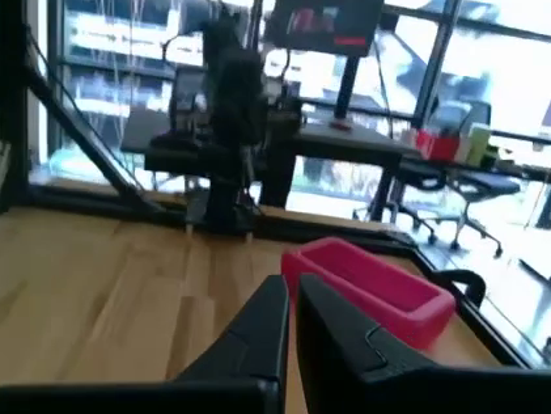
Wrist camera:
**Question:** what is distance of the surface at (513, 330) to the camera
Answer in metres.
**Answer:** 2.28

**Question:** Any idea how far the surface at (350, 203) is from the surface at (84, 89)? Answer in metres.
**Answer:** 2.43

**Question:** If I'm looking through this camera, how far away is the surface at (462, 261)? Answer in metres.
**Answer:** 3.15

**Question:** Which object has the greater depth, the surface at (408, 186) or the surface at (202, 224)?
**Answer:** surface at (408, 186)

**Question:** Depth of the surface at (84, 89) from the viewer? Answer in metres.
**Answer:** 3.49

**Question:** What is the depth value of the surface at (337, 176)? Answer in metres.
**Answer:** 3.60

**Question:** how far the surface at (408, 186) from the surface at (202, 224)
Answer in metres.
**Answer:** 2.80

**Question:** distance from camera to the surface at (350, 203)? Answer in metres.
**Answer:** 3.61

